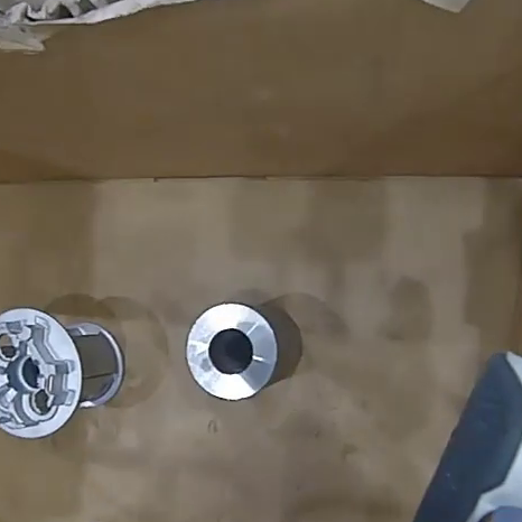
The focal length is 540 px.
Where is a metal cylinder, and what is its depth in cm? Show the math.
Position in the image: (36, 370)
Edge pixels: (32, 437), (58, 319)
Apparent size = √((58 - 32)² + (437 - 319)²) = 121 px
True size ≈ 5.5 cm
Distance from the camera = focal length × true size / apparent size = 540 × 5.5 / 121 = 24.5 cm
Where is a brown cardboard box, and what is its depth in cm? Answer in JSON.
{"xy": [490, 168], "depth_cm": 21.6}
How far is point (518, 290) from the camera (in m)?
0.23
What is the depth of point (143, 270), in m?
0.28
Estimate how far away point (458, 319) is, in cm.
23.7
